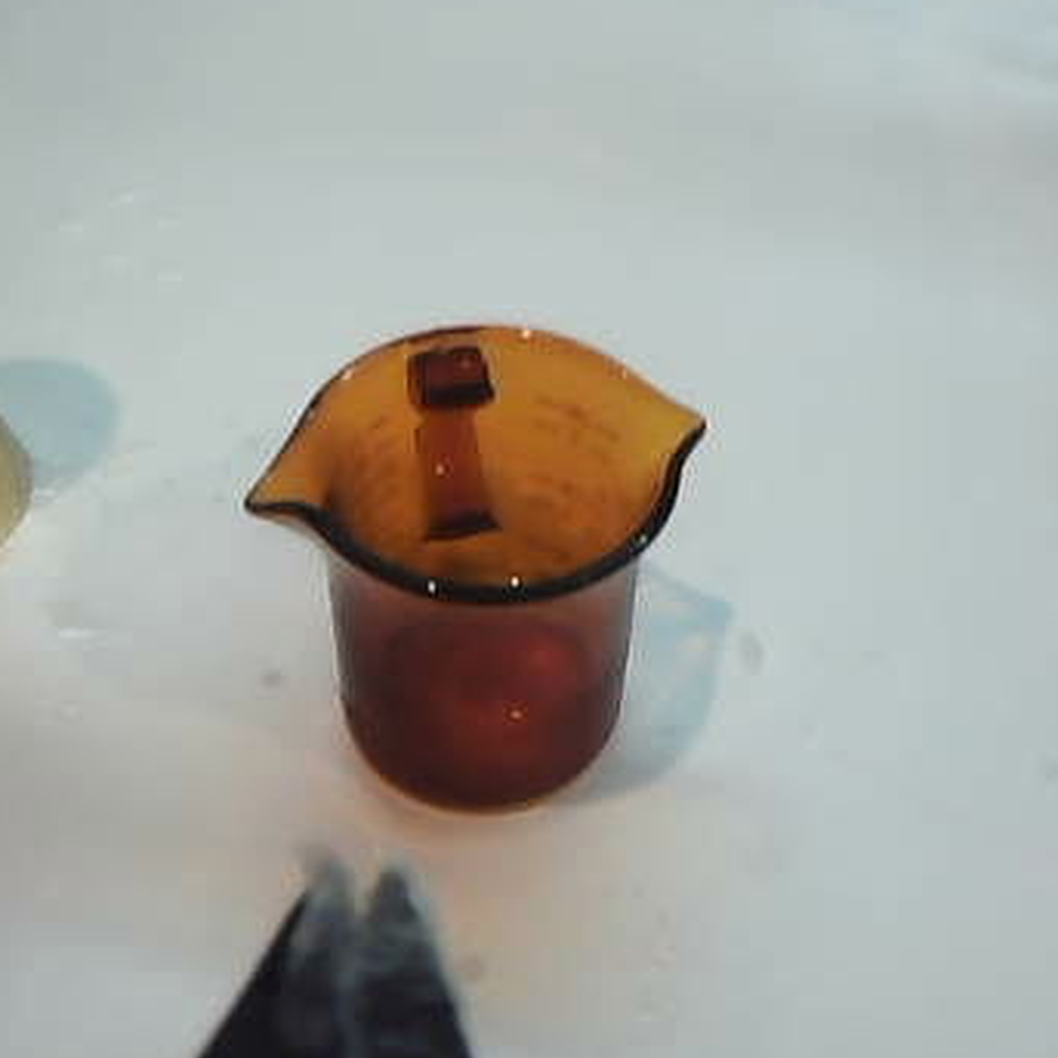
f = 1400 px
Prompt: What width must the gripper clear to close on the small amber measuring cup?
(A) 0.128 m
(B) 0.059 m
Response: B

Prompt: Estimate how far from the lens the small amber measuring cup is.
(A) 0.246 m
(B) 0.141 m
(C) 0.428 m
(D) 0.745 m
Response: A

